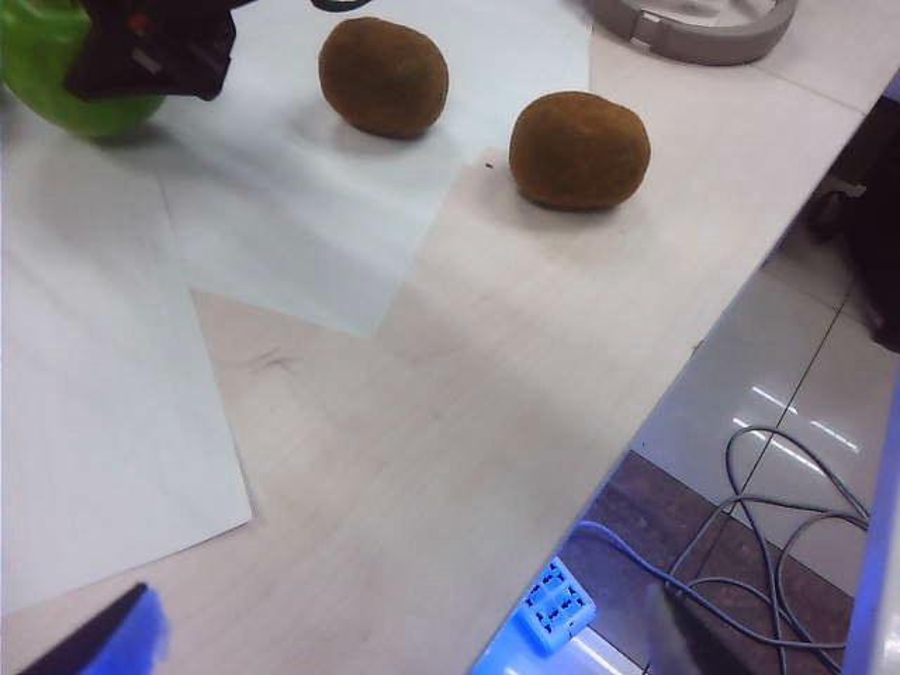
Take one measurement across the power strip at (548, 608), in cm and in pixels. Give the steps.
Actual span ≈ 10.2 cm
Edge pixels: (526, 626), (580, 585)
Span in pixels = √((580 - 526)² + (626 - 585)²) = 68 px
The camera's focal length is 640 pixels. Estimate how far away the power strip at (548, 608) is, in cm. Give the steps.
Depth = focal length × actual span / span in pixels = 640 × 10.2 / 68 = 96.0 cm
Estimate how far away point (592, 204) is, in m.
0.331
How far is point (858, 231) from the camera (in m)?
1.506
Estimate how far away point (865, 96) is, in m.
0.453
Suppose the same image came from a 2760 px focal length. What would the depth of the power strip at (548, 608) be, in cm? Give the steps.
Depth = focal length × actual span / span in pixels = 2760 × 10.2 / 68 = 414.0 cm
